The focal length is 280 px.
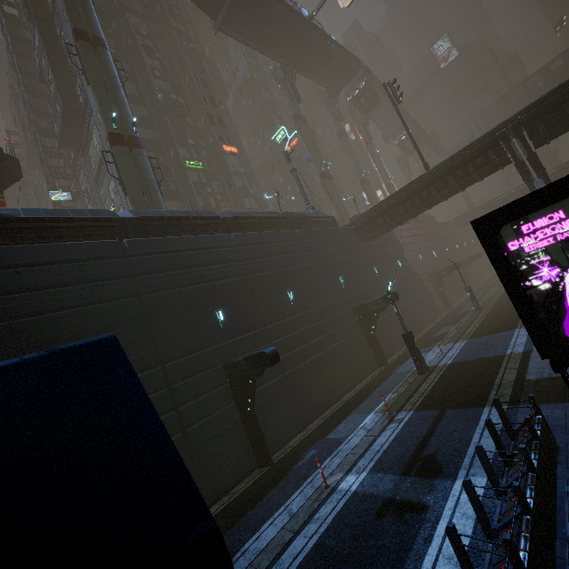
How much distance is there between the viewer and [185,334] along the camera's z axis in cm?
1336

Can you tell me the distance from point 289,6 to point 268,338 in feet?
127

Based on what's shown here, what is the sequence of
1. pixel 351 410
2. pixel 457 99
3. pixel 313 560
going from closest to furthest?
1. pixel 313 560
2. pixel 351 410
3. pixel 457 99

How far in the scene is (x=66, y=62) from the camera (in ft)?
99.0

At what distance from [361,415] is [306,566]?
8121 millimetres

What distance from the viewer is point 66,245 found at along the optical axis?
11406 millimetres

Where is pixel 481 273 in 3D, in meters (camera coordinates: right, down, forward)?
(36.30, -2.05, 52.44)

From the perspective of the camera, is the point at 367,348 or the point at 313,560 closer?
the point at 313,560

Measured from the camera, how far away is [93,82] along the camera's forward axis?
20125 mm

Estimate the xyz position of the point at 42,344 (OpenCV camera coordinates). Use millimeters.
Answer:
(-8529, 2113, 10016)

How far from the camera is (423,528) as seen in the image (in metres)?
6.57

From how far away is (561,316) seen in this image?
18.3 feet

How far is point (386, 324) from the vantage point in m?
24.6

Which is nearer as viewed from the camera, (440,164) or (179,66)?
(440,164)

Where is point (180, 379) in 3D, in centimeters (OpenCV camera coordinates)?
(-451, 412, 1238)

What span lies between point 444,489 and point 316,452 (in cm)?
598

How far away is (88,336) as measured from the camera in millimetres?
10953

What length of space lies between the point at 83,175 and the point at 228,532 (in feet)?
125

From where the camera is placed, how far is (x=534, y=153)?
58.5 feet

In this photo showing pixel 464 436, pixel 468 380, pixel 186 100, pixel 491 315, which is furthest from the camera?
pixel 186 100

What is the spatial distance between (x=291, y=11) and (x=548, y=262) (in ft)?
138

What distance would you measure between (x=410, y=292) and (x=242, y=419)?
23.3 m

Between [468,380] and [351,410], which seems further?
[351,410]
